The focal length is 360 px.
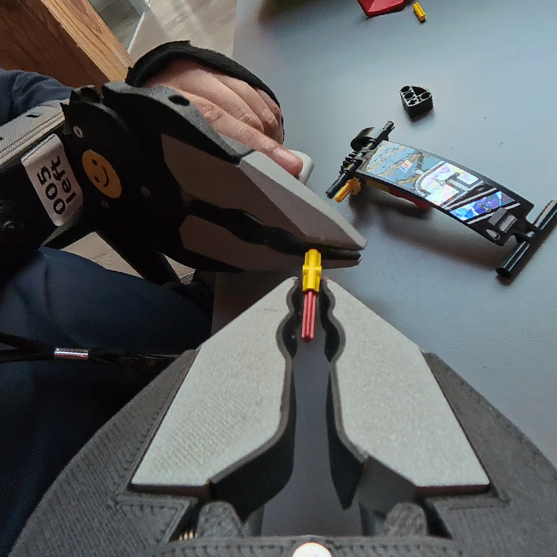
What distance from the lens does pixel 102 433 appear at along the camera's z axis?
0.241 ft

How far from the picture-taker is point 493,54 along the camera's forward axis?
0.234m

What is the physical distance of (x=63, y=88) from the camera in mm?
392

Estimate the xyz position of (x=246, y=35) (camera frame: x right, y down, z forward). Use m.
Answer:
(-0.031, -0.264, 0.444)

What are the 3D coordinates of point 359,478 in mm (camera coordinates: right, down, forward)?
(16, 39, 65)

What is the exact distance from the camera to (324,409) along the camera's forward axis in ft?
0.527

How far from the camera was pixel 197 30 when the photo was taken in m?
2.998

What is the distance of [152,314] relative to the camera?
0.979ft

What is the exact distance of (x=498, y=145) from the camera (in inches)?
7.63

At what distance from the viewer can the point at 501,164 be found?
18.7 cm

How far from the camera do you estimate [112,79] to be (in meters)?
0.845

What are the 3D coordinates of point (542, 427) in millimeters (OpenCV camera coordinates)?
(95, 54, 116)
